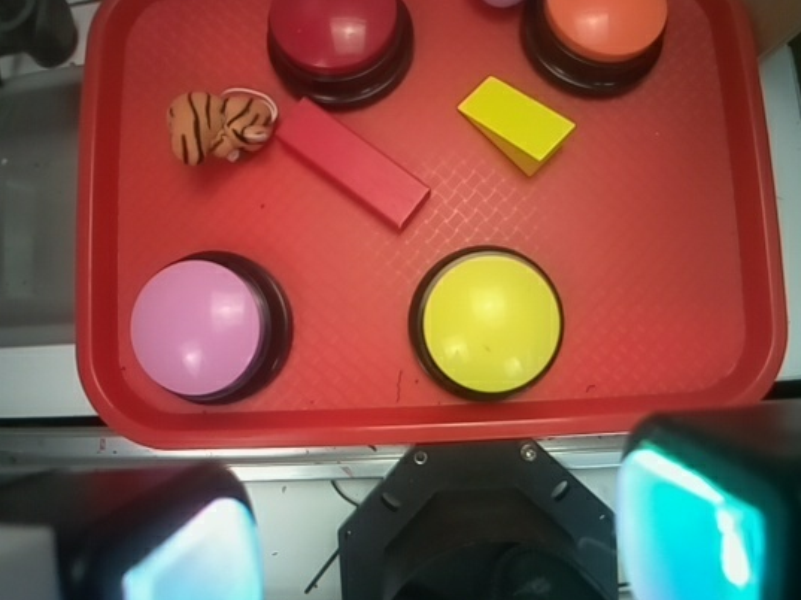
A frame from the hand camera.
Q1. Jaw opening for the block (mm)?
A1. about 28mm

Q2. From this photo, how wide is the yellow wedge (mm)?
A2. about 34mm

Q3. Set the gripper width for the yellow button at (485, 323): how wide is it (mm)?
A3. about 79mm

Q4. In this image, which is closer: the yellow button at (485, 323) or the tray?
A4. the yellow button

